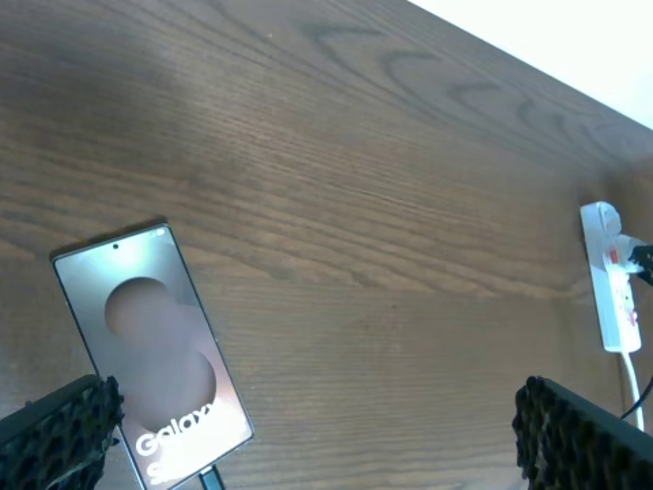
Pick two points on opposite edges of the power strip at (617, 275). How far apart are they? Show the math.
Real size ≈ 20.2 cm
Edge pixels: (606, 203), (630, 351)
Size in pixels = sqrt((630 - 606)^2 + (351 - 203)^2) = 150 px
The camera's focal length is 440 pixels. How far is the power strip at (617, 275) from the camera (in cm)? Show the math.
Depth = focal length * real size / size in pixels = 440 * 20.2 / 150 = 59.3 cm
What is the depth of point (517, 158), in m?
0.580
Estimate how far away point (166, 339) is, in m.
0.292
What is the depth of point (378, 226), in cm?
42.6
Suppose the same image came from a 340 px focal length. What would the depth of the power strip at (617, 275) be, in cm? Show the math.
Depth = focal length * real size / size in pixels = 340 * 20.2 / 150 = 45.8 cm
